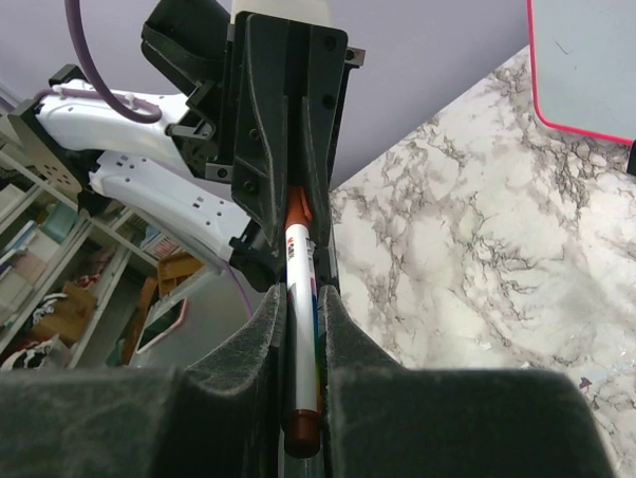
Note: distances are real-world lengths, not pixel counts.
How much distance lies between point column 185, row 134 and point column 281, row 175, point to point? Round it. ~20 centimetres
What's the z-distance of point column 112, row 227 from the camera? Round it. ~252 centimetres
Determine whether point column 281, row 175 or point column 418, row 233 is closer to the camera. point column 281, row 175
